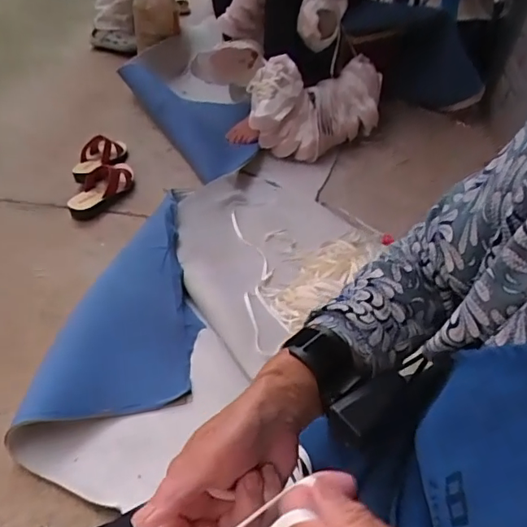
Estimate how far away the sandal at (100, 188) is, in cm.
132.8
